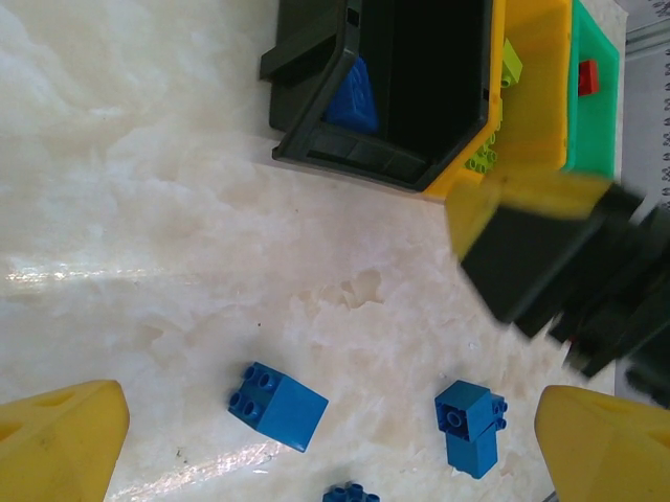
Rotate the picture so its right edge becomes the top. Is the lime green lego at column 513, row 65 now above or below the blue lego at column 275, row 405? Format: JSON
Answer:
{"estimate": "above"}
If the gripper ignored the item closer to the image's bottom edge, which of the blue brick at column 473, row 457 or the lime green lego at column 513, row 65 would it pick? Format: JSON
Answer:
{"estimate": "the lime green lego"}
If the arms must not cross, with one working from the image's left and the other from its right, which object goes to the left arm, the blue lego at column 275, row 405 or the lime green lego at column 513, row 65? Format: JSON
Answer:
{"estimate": "the blue lego"}
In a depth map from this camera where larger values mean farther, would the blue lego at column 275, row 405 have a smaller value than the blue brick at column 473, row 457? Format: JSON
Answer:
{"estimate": "yes"}
